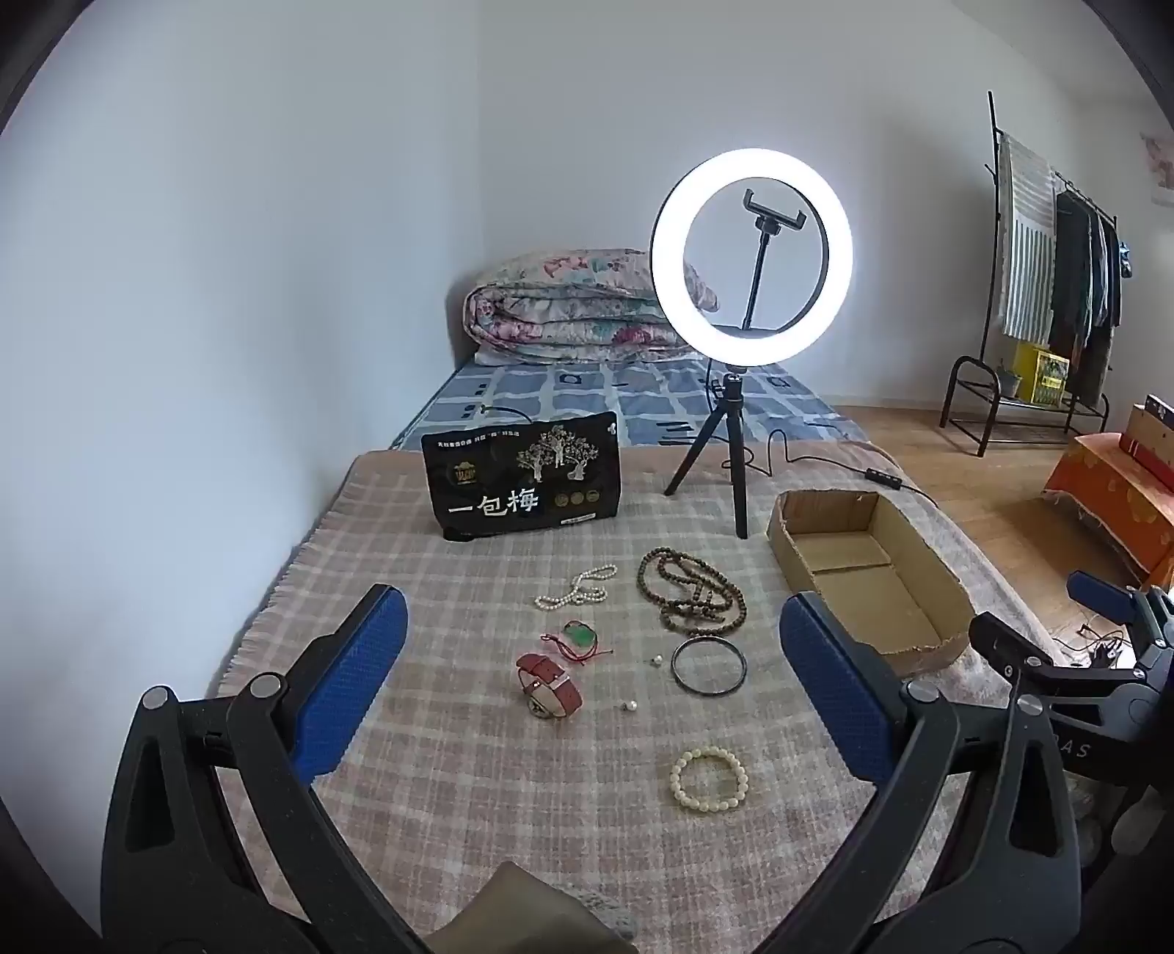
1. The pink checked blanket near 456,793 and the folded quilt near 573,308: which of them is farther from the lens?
folded quilt
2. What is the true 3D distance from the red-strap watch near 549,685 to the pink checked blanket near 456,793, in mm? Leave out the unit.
122
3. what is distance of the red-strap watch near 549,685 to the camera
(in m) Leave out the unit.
0.318
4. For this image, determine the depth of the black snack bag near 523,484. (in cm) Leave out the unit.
55.6
